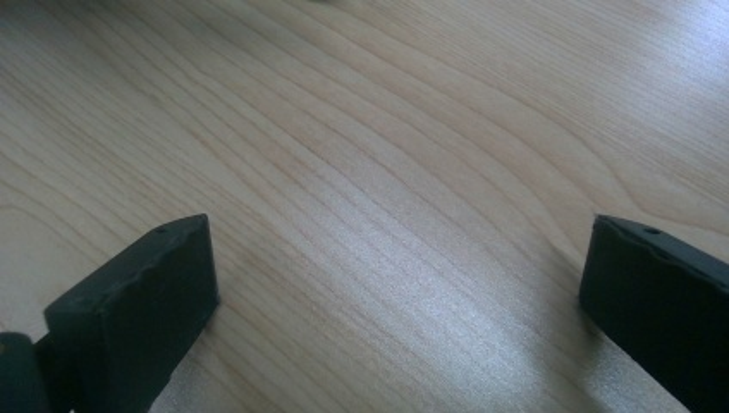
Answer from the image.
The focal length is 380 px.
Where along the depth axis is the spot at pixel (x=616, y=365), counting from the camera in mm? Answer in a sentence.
The spot at pixel (x=616, y=365) appears at a camera distance of 89 mm.
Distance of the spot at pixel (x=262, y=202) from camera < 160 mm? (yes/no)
yes
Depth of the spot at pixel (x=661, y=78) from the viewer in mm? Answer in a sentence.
From where the picture was taken, the spot at pixel (x=661, y=78) is about 129 mm away.
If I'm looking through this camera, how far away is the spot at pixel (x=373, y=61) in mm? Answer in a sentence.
From where the picture was taken, the spot at pixel (x=373, y=61) is about 133 mm away.
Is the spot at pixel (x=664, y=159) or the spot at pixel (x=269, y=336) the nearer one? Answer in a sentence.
The spot at pixel (x=664, y=159) and the spot at pixel (x=269, y=336) differ in depth, and the closer of them is the spot at pixel (x=269, y=336).
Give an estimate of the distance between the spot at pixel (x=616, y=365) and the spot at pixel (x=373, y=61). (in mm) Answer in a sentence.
The segment joining the spot at pixel (x=616, y=365) and the spot at pixel (x=373, y=61) has a length of 115 mm.
